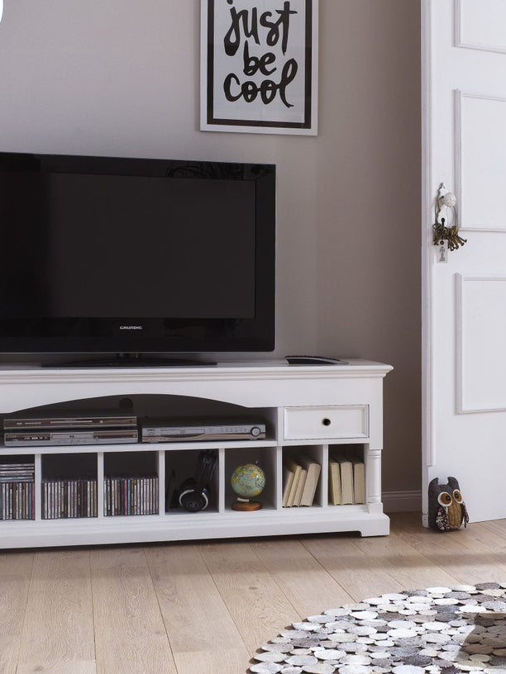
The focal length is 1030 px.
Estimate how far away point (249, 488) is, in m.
3.461
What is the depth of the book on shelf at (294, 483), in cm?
350.0
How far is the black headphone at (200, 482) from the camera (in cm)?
346.1
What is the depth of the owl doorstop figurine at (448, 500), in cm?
356.6
